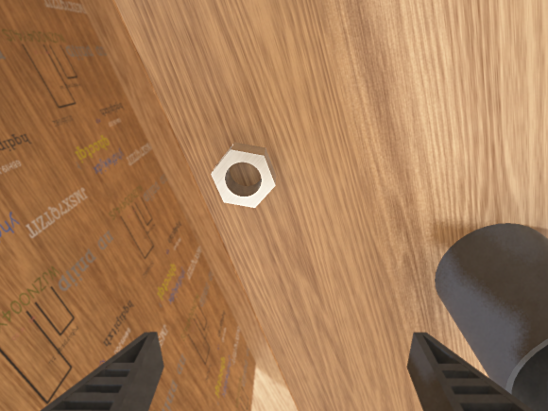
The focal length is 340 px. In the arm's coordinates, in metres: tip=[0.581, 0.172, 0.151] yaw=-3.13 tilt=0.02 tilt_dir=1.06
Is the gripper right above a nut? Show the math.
Nut: at (241, 191)
Spot straight below the gripper: (285, 194)
Offset right in the image ≈ -0.026 m
Offset up in the image ≈ 0.006 m
Image right, in the arm's axes = (cos(yaw), sin(yaw)) = (cos(-3.13), sin(-3.13)) = (-1.000, -0.012)
Image up, in the arm's axes = (-sin(yaw), cos(yaw)) = (0.012, -1.000)
Move = offset right × image right + offset up × image up = -0.026 × (-1.000, -0.012) + 0.006 × (0.012, -1.000) = (0.026, -0.006) m
Target = tip + move = (0.581, 0.172) + (0.026, -0.006) = (0.607, 0.166) m
Length of the move = √(0.026² + (-0.006)²) = 0.027 m
Lined up (within 0.02 m)? 0.027 ≥ 0.02, so no
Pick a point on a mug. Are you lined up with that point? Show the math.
Mug: at (519, 314)
Spot straight below the gripper: (285, 194)
Offset right in the image ≈ 0.112 m
Offset up in the image ≈ -0.034 m
Image right, in the arm's axes = (cos(yaw), sin(yaw)) = (cos(-3.13), sin(-3.13)) = (-1.000, -0.012)
Image up, in the arm's axes = (-sin(yaw), cos(yaw)) = (0.012, -1.000)
Move = offset right × image right + offset up × image up = 0.112 × (-1.000, -0.012) + (-0.034) × (0.012, -1.000) = (-0.112, 0.033) m
Target = tip + move = (0.581, 0.172) + (-0.112, 0.033) = (0.469, 0.205) m
Length of the move = √((-0.112)² + 0.033²) = 0.117 m
Lined up (within 0.02 m)? 0.117 ≥ 0.02, so no
